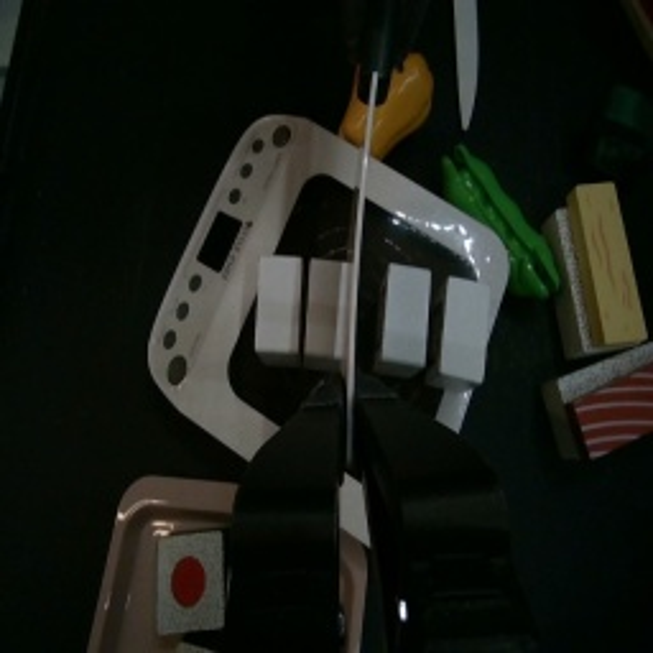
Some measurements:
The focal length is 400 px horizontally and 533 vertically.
Looking at this photo, what's the depth of the point at (422, 302)? Use inches. Leave out the unit.
=> 8.4
How far into the scene is the point at (126, 276), counting from the camera? Use inches. Leave out the unit.
=> 10.9
Tell me the distance from the viewpoint to the point at (126, 600). Use inches. Leave out the unit.
=> 9.4
Is the point at (195, 77) or is the point at (636, 557) the farther one from the camera?
=> point at (195, 77)
Of the point at (47, 491) and the point at (549, 179), is the latter farther from the camera?
=> Yes.
